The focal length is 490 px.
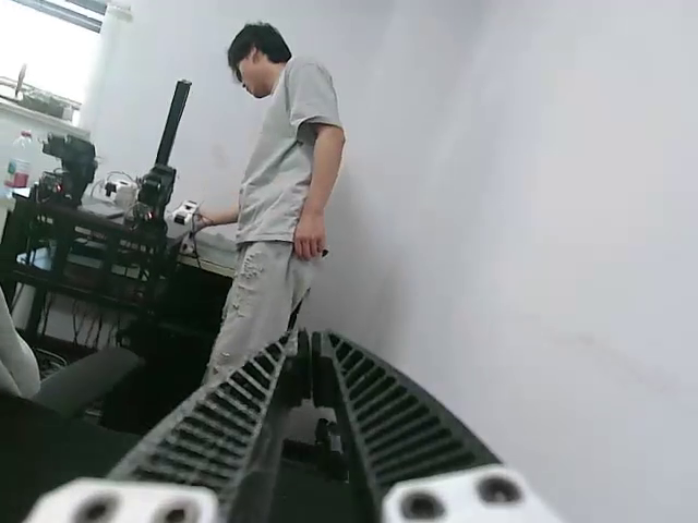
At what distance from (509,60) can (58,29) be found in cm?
189.2

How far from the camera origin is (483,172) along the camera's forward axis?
1.390 metres

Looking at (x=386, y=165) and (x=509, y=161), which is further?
(x=386, y=165)

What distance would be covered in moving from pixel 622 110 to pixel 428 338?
0.728m

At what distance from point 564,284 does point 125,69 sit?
6.696ft

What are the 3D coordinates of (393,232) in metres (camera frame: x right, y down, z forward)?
(0.184, -0.078, 1.801)

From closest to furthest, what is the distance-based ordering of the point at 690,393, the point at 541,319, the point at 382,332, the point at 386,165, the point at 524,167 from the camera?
the point at 690,393, the point at 541,319, the point at 524,167, the point at 382,332, the point at 386,165

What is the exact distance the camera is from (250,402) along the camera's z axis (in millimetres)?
98

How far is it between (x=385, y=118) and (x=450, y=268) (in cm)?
97.4

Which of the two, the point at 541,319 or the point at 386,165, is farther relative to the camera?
the point at 386,165

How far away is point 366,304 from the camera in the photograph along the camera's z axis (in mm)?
1851

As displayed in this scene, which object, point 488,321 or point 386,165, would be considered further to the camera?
point 386,165

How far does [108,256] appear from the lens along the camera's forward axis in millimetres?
1440

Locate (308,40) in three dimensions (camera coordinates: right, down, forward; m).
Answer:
(-0.154, -0.951, 2.216)

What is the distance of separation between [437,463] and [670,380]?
79.8 cm

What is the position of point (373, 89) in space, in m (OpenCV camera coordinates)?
(0.140, -0.748, 2.258)

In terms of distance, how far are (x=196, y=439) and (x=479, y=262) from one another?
4.086 feet

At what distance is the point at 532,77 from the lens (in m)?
1.319

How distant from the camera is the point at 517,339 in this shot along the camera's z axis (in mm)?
1051

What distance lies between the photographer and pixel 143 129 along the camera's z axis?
2.225 metres

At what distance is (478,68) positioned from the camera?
1623 millimetres

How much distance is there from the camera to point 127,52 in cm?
218.1

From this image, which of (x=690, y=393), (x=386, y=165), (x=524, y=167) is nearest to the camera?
(x=690, y=393)
